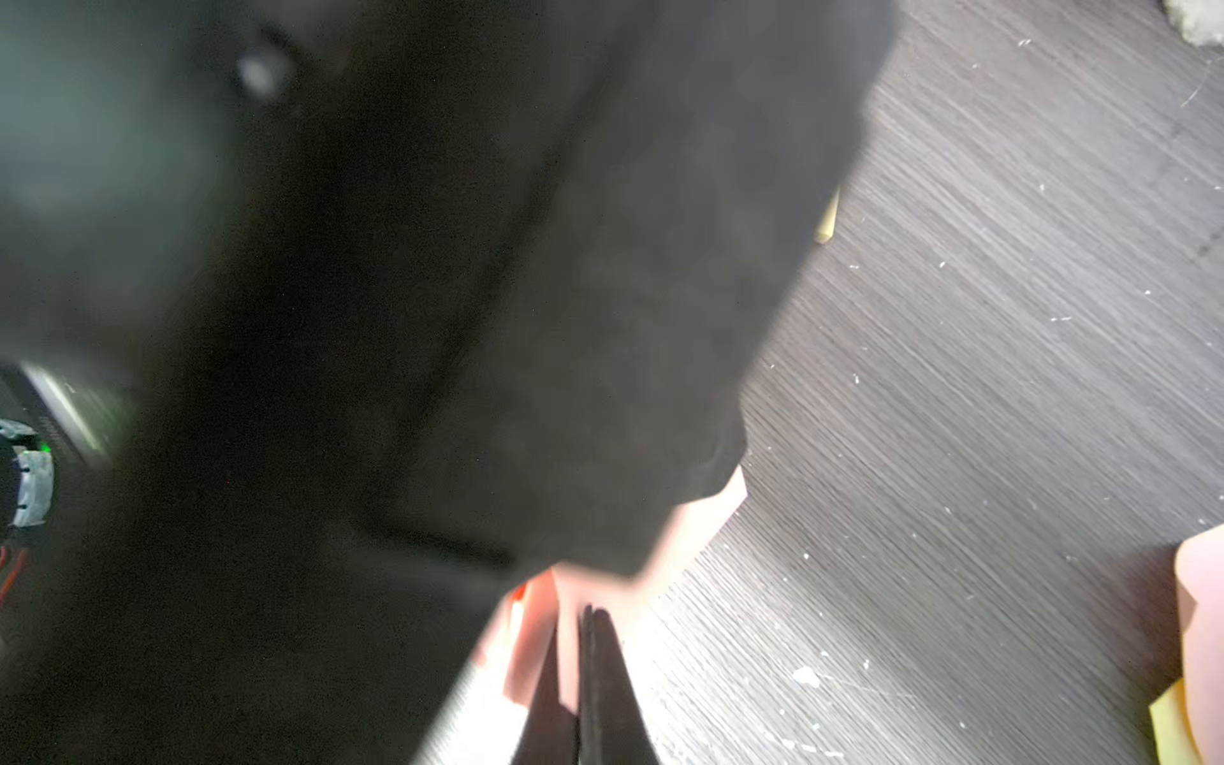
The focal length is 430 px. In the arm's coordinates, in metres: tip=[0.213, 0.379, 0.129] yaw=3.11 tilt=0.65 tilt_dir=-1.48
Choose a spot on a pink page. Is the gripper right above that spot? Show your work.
Pink page: pixel (568, 629)
Going straight down, the gripper lands at: (612, 544)
Error right in the picture ≈ -0.003 m
Error up in the picture ≈ 0.005 m, after correcting for the viewing angle (in raw pixels, the point is below the landing spot)
Picture right, in the arm's axes = (cos(yaw), sin(yaw)) = (cos(3.11), sin(3.11)) = (-1.000, 0.032)
Picture up, in the arm's axes = (-sin(yaw), cos(yaw)) = (-0.032, -1.000)
Move = error right · picture right + error up · picture up = -0.003 · (-1.000, 0.032) + 0.005 · (-0.032, -1.000) = (0.003, -0.005) m
Goal = tip + move = (0.213, 0.379) + (0.003, -0.005) = (0.216, 0.374) m
Length of the move = √(0.003² + (-0.005)²) = 0.006 m
Lined up (within 0.02 m)? 0.006 < 0.02, so yes
